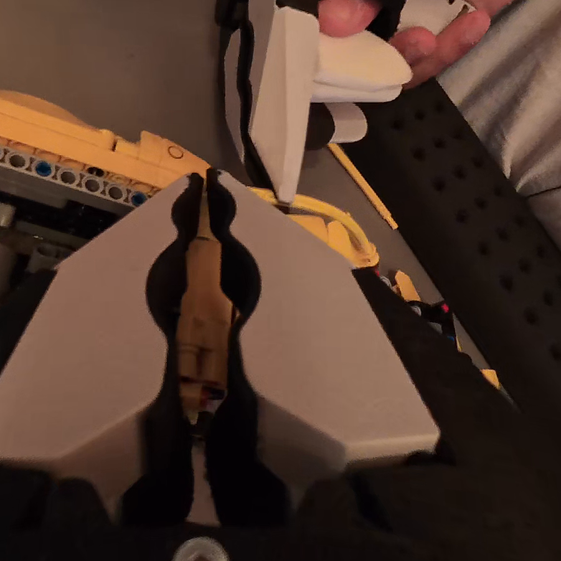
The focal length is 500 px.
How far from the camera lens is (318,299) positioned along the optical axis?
92 mm

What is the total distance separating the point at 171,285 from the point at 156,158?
81 millimetres

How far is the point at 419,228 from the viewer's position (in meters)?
0.290

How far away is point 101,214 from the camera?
0.158 meters

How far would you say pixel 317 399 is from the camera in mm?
75

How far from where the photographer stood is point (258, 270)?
0.097 metres

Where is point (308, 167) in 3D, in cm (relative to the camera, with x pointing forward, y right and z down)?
(27.6, 1.4, -6.4)

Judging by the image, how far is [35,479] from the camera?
0.202 feet

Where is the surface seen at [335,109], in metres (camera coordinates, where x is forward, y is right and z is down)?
(0.209, 0.022, -0.074)

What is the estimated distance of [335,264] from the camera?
100 mm

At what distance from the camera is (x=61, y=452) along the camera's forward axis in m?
0.064

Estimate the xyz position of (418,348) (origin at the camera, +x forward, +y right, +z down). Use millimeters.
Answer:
(85, 21, 10)

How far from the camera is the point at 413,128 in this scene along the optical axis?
0.995ft
